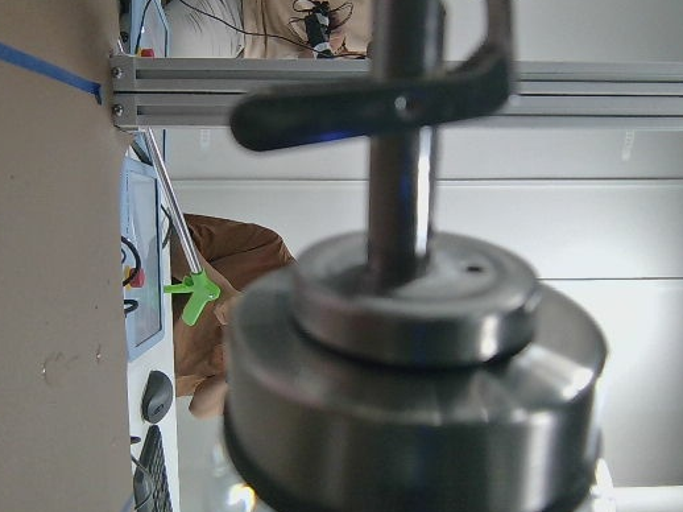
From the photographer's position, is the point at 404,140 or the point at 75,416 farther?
the point at 75,416

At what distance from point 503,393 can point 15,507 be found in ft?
1.130

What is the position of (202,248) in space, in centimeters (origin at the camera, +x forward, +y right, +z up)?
(157.9, -36.3, 1.9)

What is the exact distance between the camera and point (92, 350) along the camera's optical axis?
50.9 cm

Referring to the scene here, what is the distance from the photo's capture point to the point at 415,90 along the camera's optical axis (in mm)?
142

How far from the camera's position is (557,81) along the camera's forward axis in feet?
1.861

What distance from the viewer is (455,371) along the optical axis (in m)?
0.163

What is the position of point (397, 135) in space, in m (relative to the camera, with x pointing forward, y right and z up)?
(0.150, 0.014, 0.030)

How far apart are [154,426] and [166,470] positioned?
6.28 inches

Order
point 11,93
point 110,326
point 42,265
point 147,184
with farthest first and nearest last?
point 147,184
point 110,326
point 42,265
point 11,93

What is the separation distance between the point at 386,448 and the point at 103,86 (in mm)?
470

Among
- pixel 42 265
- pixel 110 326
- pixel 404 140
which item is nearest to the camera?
pixel 404 140

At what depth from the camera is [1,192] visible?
354 millimetres

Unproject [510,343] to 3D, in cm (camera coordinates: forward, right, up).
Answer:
(16.6, 4.6, -2.4)

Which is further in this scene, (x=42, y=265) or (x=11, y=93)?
(x=42, y=265)

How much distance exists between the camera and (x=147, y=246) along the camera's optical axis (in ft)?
3.196

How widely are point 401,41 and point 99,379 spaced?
18.53 inches

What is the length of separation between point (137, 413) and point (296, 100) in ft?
3.273

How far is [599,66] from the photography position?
56.7 centimetres

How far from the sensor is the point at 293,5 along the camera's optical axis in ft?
5.161

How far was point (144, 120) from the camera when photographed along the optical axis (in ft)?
1.803

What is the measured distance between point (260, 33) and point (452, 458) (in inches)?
61.71
